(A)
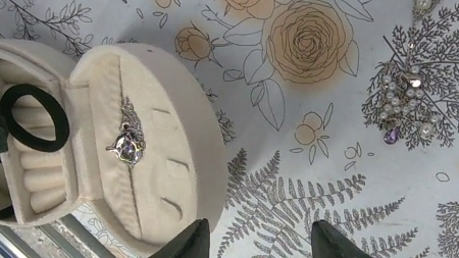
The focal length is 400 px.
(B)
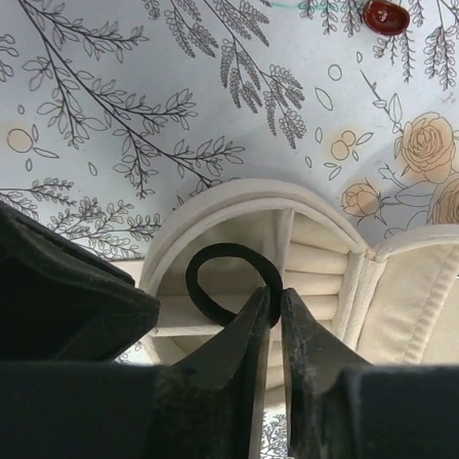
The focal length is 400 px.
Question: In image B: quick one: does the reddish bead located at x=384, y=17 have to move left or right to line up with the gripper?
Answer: Left.

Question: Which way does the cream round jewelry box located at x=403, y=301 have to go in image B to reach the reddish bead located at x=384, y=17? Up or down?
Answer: Up.

